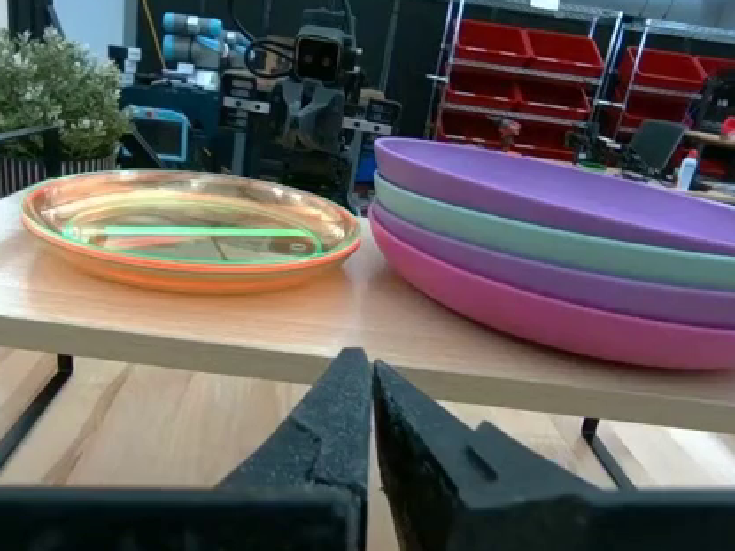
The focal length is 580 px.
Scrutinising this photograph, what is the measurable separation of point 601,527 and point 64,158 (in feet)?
1.918

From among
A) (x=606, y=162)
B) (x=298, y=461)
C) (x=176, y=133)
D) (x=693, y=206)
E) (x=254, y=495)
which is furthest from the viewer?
(x=606, y=162)

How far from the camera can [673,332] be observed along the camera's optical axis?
188 millimetres

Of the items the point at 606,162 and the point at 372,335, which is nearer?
the point at 372,335

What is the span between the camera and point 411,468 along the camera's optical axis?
76 mm

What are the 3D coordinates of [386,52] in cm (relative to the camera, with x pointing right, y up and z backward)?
(12.2, 152.4, -391.6)

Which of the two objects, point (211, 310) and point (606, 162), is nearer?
point (211, 310)

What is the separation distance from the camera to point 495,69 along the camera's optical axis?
3813 millimetres

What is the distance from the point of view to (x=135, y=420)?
355 millimetres

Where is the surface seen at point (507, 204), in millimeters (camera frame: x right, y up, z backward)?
(44, 23, -189)

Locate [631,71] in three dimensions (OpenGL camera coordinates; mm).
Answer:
(1832, 1430, -4191)

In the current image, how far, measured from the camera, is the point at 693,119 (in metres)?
4.062

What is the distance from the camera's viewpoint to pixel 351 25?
1.963ft

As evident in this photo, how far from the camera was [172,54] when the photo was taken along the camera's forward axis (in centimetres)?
248.0

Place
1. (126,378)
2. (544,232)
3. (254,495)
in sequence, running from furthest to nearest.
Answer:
(126,378), (544,232), (254,495)

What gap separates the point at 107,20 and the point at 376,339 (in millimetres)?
3604

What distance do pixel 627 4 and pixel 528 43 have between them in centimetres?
114.6

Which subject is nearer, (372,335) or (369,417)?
(369,417)

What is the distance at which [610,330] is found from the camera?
19.1cm

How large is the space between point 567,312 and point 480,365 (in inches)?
1.27

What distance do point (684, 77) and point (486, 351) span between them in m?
4.719

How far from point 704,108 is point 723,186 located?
39.44 inches

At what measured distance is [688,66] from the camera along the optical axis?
13.691ft
